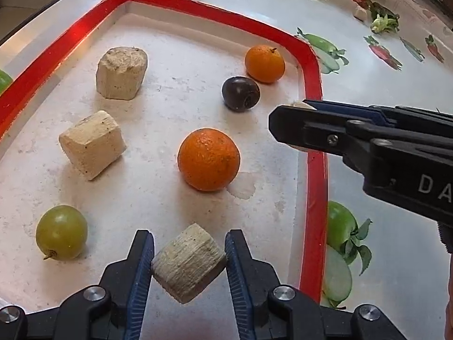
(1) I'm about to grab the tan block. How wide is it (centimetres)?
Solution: 2.8 cm
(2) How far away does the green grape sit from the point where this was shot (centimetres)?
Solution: 12.3 cm
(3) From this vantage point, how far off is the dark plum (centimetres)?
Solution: 20.5 cm
